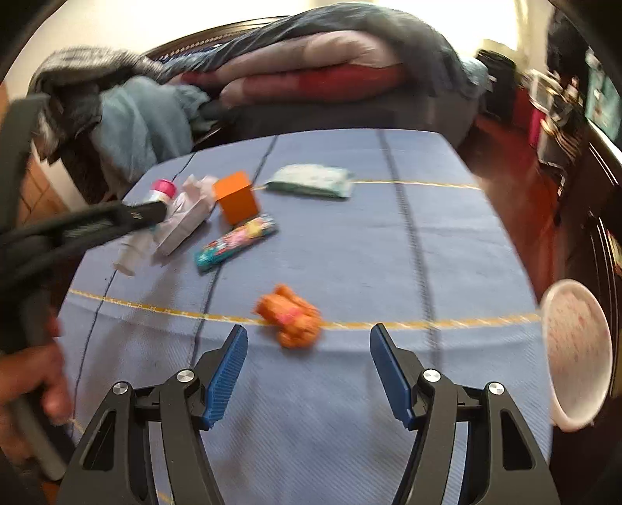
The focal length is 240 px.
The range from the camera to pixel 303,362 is 14.2 cm.
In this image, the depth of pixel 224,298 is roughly 18.0 cm.
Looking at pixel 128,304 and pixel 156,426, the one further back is pixel 128,304.
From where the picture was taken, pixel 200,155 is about 37.2 cm away.
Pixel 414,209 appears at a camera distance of 20.3 cm.
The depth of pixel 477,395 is 6.2 cm.
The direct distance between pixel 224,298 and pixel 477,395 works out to 17.6 cm.
